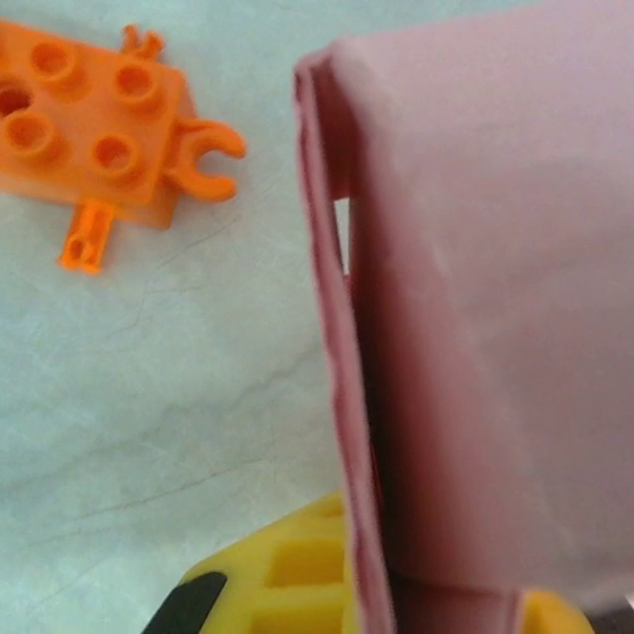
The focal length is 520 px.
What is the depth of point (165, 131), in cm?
10.9
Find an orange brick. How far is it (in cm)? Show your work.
Pixel: (83, 126)
Edges: (91, 274), (111, 50)
Span in the image = √((111 - 91)² + (274 - 50)²) = 225 px
Actual span ≈ 4.8 cm
Distance from the camera = focal length · actual span / span in the image = 520 · 4.8 / 225 = 11.1 cm
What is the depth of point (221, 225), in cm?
12.9
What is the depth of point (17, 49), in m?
0.104
